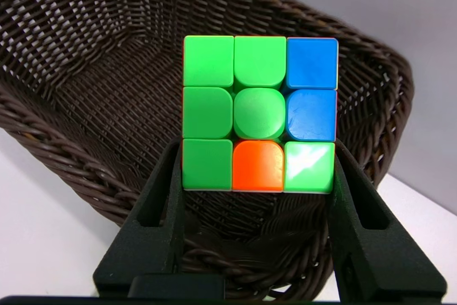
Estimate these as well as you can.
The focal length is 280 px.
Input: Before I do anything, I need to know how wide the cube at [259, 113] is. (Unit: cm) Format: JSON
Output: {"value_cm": 2.1}
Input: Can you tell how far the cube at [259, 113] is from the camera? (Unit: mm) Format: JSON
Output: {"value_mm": 109}
